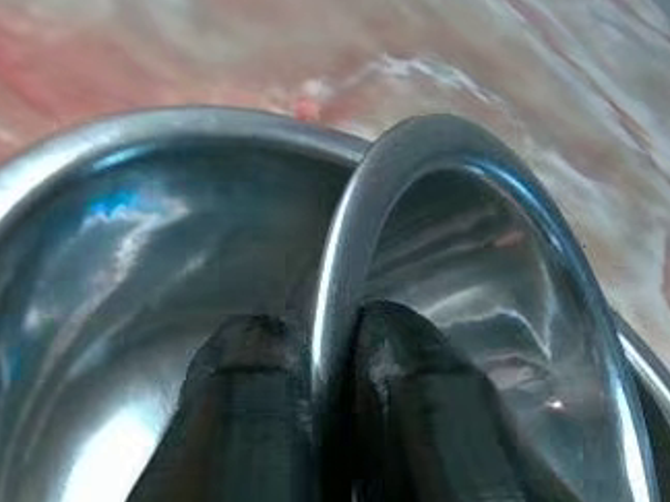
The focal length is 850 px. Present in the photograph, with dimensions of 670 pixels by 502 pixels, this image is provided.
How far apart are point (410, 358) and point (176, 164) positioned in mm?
93

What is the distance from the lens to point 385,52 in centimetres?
35.2

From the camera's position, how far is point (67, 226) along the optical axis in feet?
0.51

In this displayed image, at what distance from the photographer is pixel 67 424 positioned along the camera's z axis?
0.15 m

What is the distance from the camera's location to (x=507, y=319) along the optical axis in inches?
6.97

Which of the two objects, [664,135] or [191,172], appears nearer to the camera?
[191,172]

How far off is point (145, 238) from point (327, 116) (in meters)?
0.14

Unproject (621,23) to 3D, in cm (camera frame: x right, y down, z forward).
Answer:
(19.3, -15.4, 59.3)

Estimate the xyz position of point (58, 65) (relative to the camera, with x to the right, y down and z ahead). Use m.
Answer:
(-0.078, -0.053, 0.233)

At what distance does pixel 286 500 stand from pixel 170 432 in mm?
15

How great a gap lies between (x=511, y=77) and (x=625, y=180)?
71 mm

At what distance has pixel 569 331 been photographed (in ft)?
0.60

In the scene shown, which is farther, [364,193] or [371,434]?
[364,193]

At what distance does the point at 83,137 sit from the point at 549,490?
0.12 m

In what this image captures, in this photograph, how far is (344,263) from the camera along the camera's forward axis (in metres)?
0.10

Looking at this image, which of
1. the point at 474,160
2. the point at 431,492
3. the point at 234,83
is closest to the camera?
the point at 431,492

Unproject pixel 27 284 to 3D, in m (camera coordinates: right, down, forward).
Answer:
(-0.055, 0.006, 0.147)

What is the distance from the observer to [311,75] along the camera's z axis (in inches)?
11.98

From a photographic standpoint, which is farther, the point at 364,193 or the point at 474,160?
the point at 474,160

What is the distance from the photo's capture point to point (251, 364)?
75mm

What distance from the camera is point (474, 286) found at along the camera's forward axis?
0.558 feet

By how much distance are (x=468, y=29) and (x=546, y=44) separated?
7.1cm

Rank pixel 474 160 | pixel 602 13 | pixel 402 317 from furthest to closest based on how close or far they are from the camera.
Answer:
pixel 602 13 > pixel 474 160 > pixel 402 317
